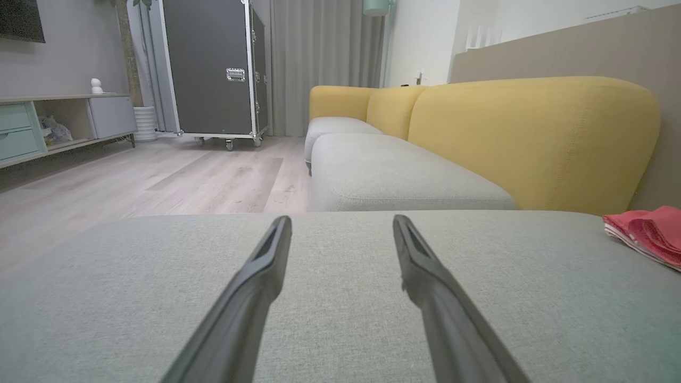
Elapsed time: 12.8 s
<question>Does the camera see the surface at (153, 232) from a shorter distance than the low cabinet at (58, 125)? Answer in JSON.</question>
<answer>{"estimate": true}</answer>
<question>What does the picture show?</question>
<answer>Two gripper fingers point over a grey seat in a living room, with a sofa, a low cabinet, a large black case on wheels and grey curtains beyond.</answer>
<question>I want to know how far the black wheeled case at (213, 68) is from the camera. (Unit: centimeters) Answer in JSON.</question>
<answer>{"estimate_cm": 220.6}</answer>
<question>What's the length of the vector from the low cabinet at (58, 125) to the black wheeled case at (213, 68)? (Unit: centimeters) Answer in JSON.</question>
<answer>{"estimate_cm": 121.1}</answer>
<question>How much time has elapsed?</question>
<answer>12.8 s</answer>
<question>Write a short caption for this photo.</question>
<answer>A gripper's view across a long sofa in a living room.</answer>
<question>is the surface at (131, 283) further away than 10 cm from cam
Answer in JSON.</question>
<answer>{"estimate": true}</answer>
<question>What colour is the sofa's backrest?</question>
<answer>Yellow</answer>
